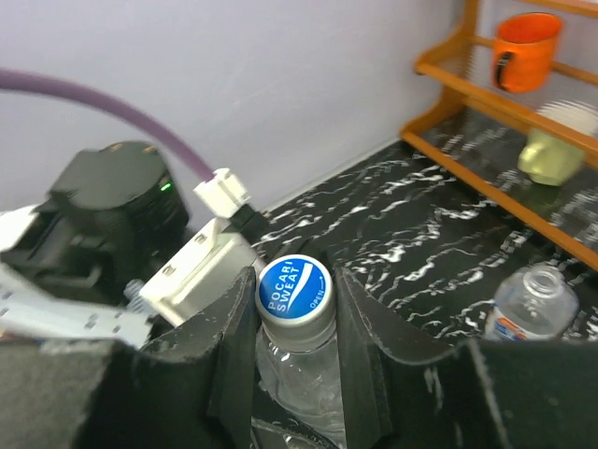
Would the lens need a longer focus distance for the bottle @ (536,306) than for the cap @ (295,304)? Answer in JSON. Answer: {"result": "yes"}
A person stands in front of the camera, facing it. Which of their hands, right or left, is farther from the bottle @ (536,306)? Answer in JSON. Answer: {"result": "right"}
